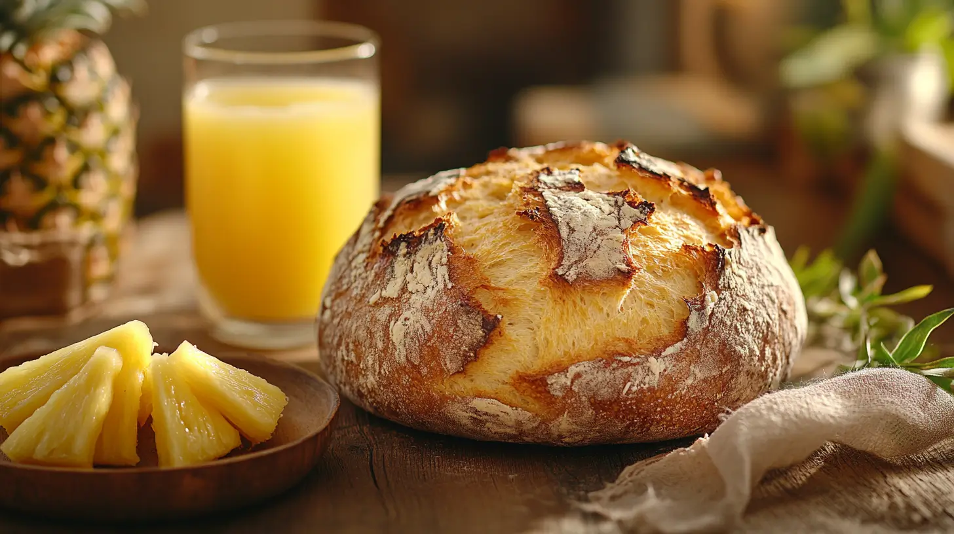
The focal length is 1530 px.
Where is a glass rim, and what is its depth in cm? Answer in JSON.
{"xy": [282, 27], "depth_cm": 73.6}
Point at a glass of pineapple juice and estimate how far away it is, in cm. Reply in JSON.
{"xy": [275, 167], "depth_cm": 68.3}
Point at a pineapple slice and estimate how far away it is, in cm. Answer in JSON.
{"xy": [232, 392], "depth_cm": 53.2}
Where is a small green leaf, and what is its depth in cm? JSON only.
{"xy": [903, 296], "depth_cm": 64.5}
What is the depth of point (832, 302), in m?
0.719
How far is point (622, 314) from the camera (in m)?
0.555
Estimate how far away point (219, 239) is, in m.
0.697
